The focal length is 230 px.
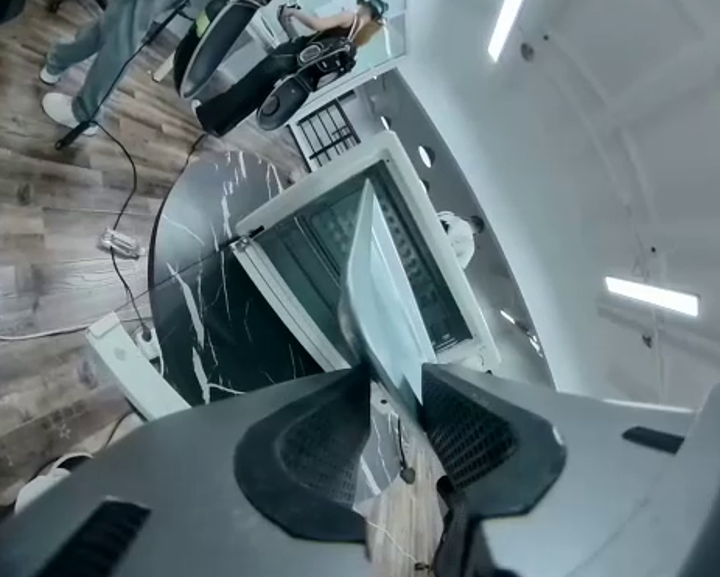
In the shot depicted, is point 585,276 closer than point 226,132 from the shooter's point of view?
No

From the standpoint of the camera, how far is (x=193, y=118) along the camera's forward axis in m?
1.274

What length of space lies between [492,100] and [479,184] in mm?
1342

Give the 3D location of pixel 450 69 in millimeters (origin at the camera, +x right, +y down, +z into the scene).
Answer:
(1319, -3384, 2517)

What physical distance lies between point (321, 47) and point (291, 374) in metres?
1.631

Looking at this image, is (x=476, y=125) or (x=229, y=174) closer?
(x=229, y=174)

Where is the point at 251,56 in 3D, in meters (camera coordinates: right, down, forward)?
(-1.396, -2.631, 1.879)

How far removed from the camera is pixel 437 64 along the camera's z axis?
8.425ft

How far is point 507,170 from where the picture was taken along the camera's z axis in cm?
275.5

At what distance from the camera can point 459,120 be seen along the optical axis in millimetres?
2772

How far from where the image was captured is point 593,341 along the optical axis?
9.999 ft

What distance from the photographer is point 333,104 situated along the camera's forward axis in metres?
3.317

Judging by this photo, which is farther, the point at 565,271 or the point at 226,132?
the point at 565,271

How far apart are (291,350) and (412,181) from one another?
0.282 meters

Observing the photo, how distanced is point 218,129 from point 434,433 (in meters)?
2.067

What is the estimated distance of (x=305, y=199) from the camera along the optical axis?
0.914ft

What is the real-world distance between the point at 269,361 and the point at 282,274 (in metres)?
0.126

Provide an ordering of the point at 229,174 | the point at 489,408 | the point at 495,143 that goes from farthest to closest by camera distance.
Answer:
the point at 495,143 > the point at 229,174 > the point at 489,408

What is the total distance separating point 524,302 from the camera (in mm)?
3154

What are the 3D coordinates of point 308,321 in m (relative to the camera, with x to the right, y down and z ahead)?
(-0.077, 0.050, 0.357)

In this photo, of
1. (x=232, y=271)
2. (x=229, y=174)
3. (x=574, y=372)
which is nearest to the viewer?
(x=232, y=271)

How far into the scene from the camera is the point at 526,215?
284.8 cm

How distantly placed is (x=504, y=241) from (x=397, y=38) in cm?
349.3
